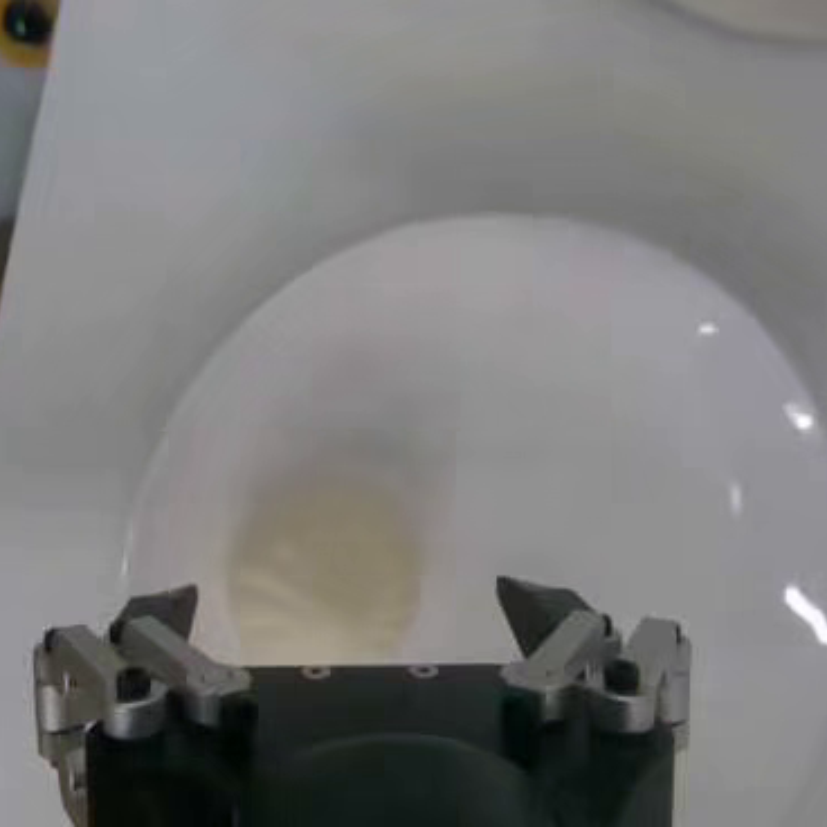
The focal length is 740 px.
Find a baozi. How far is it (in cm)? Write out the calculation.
Location: (324, 562)
Opposite edges: (230, 568), (421, 568)
Size in pixels = 421 - 230 = 191 px
Real size ≈ 8.1 cm
Depth = focal length × real size / size in pixels = 740 × 8.1 / 191 = 31.4 cm
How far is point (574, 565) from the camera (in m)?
0.324
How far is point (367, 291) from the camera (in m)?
0.297
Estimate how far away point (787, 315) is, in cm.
33.5
